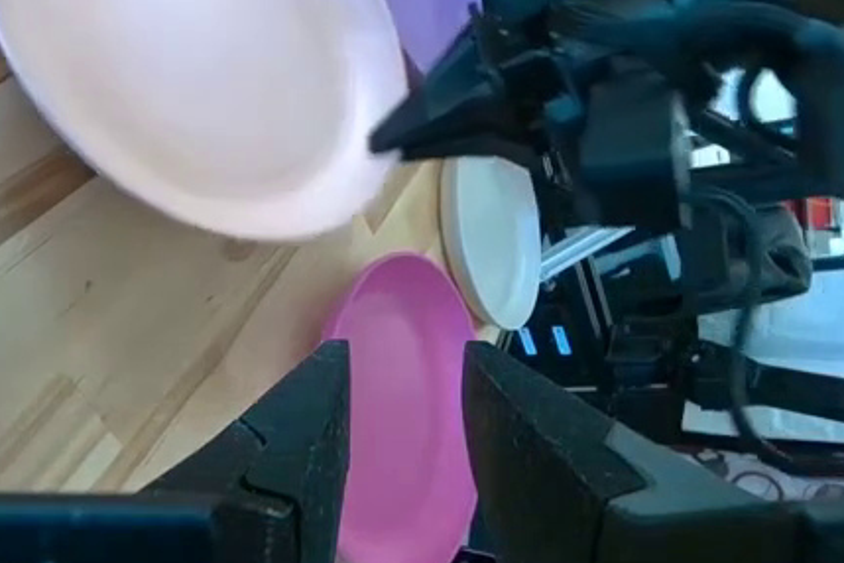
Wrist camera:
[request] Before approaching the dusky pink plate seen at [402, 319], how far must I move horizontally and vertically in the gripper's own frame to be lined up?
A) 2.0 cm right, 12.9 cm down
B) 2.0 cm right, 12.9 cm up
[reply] A
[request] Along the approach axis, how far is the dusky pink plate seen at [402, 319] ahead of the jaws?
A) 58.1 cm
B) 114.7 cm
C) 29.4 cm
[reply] C
